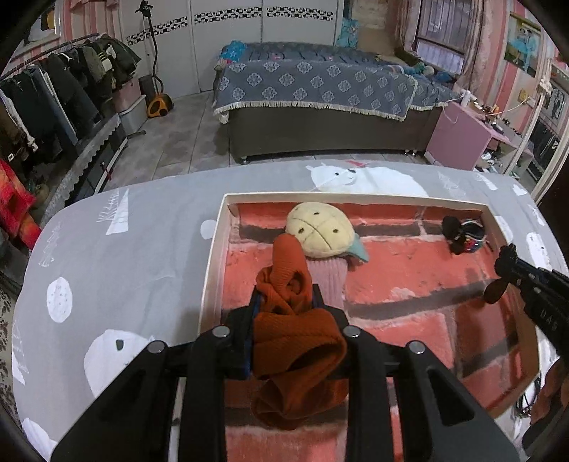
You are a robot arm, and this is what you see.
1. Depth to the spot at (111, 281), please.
163 mm
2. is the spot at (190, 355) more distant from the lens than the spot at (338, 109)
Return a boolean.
False
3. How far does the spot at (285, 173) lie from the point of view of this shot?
254 mm
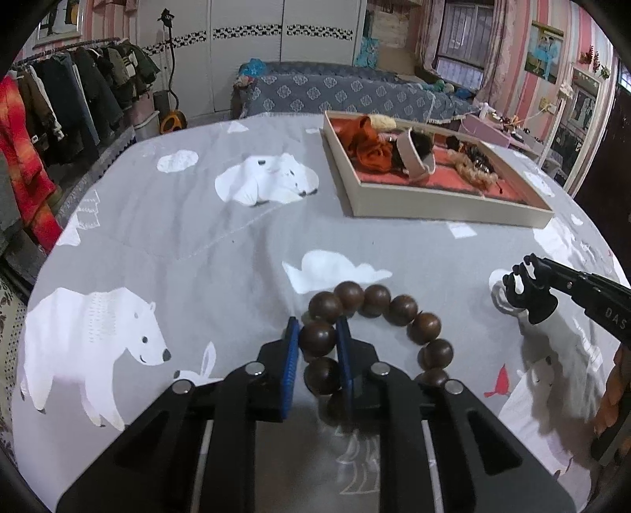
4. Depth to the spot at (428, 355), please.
124 mm
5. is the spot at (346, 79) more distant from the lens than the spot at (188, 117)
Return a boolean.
False
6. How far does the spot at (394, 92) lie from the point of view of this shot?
1296 mm
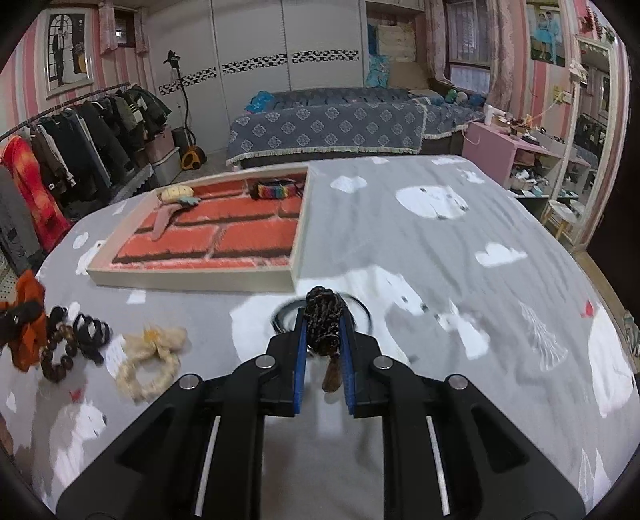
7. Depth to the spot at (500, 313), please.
186 mm
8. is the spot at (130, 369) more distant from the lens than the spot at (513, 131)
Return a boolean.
False
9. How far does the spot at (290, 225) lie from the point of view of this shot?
322 mm
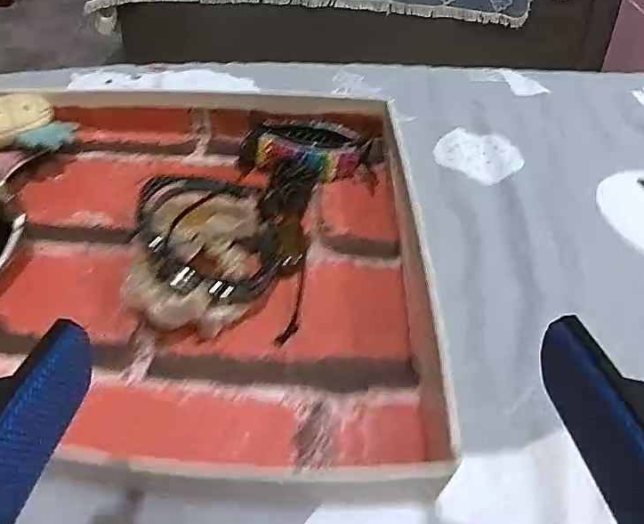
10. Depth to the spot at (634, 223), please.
301 mm
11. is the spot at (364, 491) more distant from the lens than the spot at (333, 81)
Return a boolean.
False
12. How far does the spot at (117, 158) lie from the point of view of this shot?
326 mm
